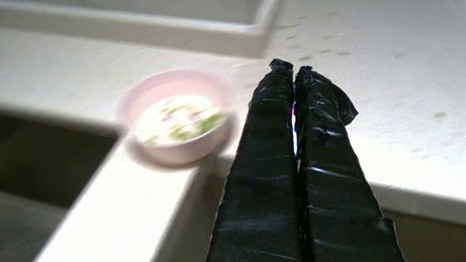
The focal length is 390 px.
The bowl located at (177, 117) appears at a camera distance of 17.5 inches.
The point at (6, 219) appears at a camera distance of 25.4 inches.
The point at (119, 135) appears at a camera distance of 18.3 inches.
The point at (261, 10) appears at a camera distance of 21.0 inches.
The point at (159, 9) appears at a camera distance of 21.1 inches.
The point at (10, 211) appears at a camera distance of 25.7 inches.
